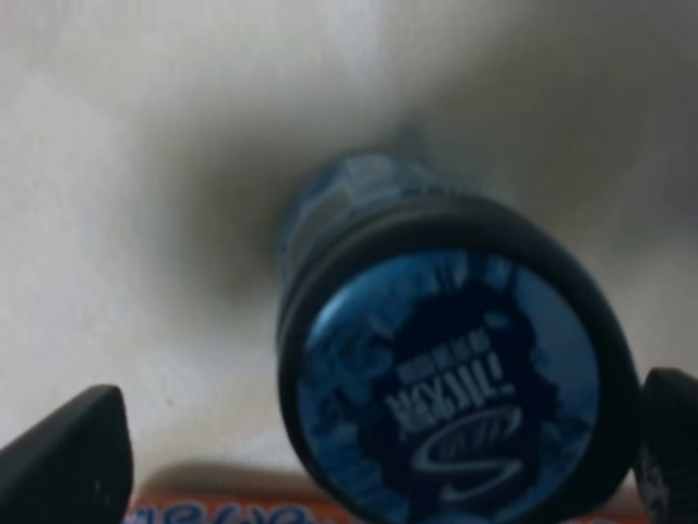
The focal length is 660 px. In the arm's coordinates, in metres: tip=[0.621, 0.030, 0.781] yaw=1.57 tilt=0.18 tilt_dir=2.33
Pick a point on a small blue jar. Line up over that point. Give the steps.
Small blue jar: at (453, 382)
Spot straight below the gripper: (341, 330)
Error right in the image: about 0.005 m
Error up in the image: about 0.025 m (as if seen from straight overhead; perspective puts the point's pixel below the landing spot)
Image right, in the arm's axes = (cos(yaw), sin(yaw)) = (cos(1.57), sin(1.57)) = (0.001, 1.000)
Image up, in the arm's axes = (-sin(yaw), cos(yaw)) = (-1.000, 0.001)
Move = error right * image right + error up * image up = 0.005 * (0.001, 1.000) + 0.025 * (-1.000, 0.001) = (-0.025, 0.005) m
Goal = tip + move = (0.621, 0.030) + (-0.025, 0.005) = (0.596, 0.035) m
Length of the move = sqrt((-0.025)^2 + 0.005^2) = 0.025 m
Lined up before the move (within 0.02 m)? 0.025 >= 0.02, so no
